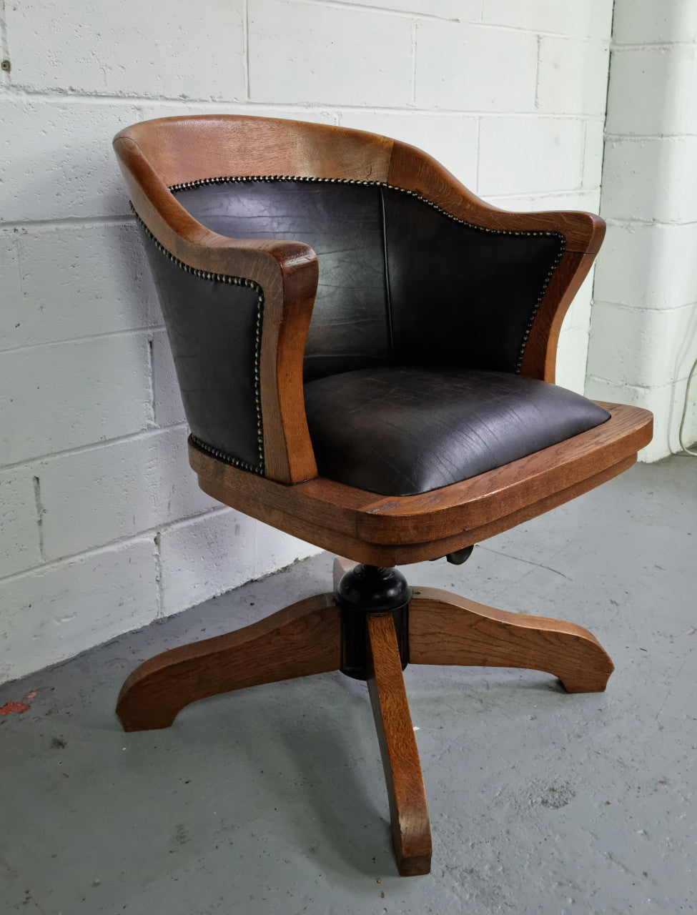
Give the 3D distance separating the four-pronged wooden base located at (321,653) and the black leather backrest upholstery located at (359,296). approx. 0.50 m
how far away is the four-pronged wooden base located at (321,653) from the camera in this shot approx. 1.76 m
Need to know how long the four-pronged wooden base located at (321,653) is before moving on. approx. 0.65 m
